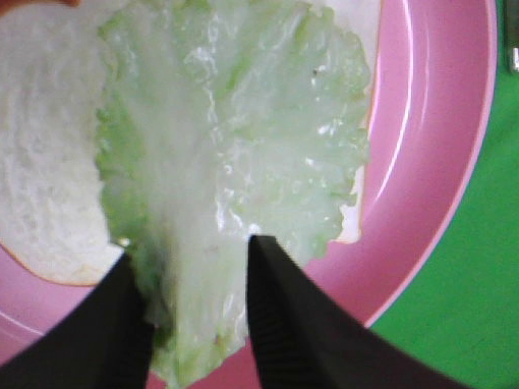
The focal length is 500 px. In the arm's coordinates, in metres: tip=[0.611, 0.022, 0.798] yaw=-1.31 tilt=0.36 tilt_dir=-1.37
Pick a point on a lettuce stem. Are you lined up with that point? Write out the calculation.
Lettuce stem: pixel (191, 295)
Spot straight below the gripper: (199, 272)
Offset right in the picture ≈ -0.008 m
Offset up in the picture ≈ 0.006 m, after correcting for the viewing angle (in raw pixels, the point is below the landing spot)
Picture right, in the arm's axes = (cos(yaw), sin(yaw)) = (cos(-1.31), sin(-1.31)) = (0.258, -0.966)
Picture up, in the arm's axes = (-sin(yaw), cos(yaw)) = (0.966, 0.258)
Move = offset right × picture right + offset up × picture up = -0.008 × (0.258, -0.966) + 0.006 × (0.966, 0.258) = (0.004, 0.009) m
New position = tip + move = (0.611, 0.022) + (0.004, 0.009) = (0.615, 0.031) m
Length of the move = √(0.004² + 0.009²) = 0.010 m
Lined up (within 0.02 m)? 0.010 < 0.02, so yes
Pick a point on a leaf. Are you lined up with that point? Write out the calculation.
Leaf: pixel (231, 122)
Spot straight below the gripper: (199, 272)
Offset right in the picture ≈ 0.009 m
Offset up in the picture ≈ 0.035 m
Picture right, in the arm's axes = (cos(yaw), sin(yaw)) = (cos(-1.31), sin(-1.31)) = (0.258, -0.966)
Picture up, in the arm's axes = (-sin(yaw), cos(yaw)) = (0.966, 0.258)
Move = offset right × picture right + offset up × picture up = 0.009 × (0.258, -0.966) + 0.035 × (0.966, 0.258) = (0.036, 0.000) m
New position = tip + move = (0.611, 0.022) + (0.036, 0.000) = (0.647, 0.022) m
Length of the move = √(0.036² + 0.000²) = 0.036 m
Lined up (within 0.02 m)? 0.036 ≥ 0.02, so no
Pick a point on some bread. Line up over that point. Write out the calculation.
Bread: pixel (18, 174)
Spot straight below the gripper: (199, 272)
Offset right in the picture ≈ -0.038 m
Offset up in the picture ≈ 0.013 m
Picture right, in the arm's axes = (cos(yaw), sin(yaw)) = (cos(-1.31), sin(-1.31)) = (0.258, -0.966)
Picture up, in the arm's axes = (-sin(yaw), cos(yaw)) = (0.966, 0.258)
Move = offset right × picture right + offset up × picture up = -0.038 × (0.258, -0.966) + 0.013 × (0.966, 0.258) = (0.003, 0.040) m
New position = tip + move = (0.611, 0.022) + (0.003, 0.040) = (0.614, 0.062) m
Length of the move = √(0.003² + 0.040²) = 0.040 m
Already lined up (within 0.02 m)? 0.040 ≥ 0.02, so no
